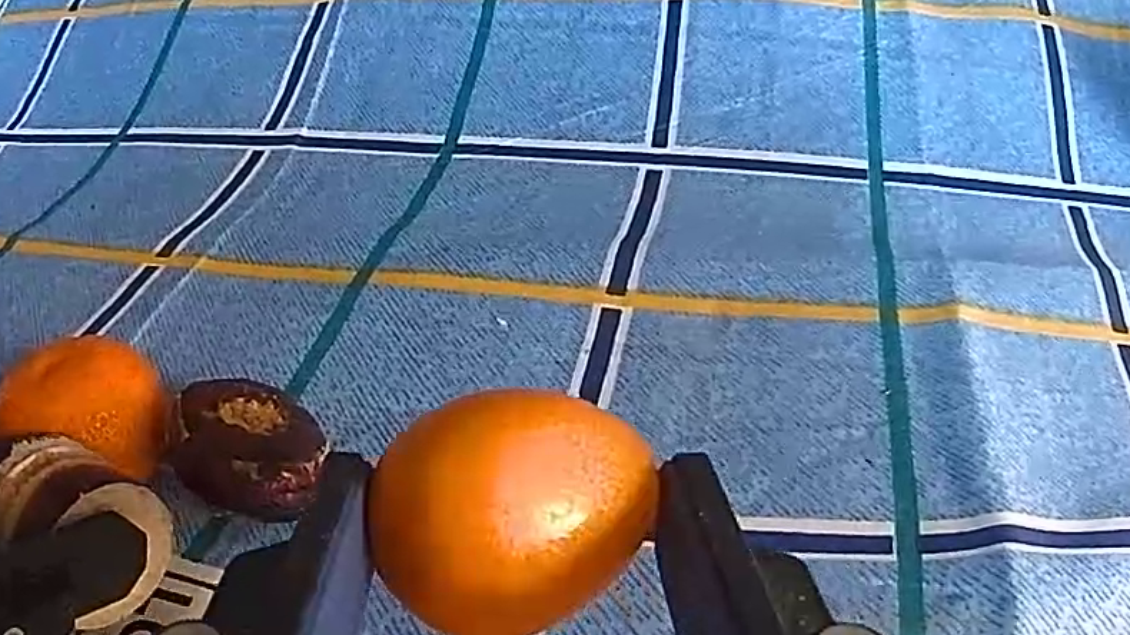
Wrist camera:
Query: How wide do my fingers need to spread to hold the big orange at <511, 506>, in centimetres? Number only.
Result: 3.6
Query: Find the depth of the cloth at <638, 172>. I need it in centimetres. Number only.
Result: 30.3
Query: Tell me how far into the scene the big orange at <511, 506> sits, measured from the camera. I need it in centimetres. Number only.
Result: 10.3
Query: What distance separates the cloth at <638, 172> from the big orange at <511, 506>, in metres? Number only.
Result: 0.213
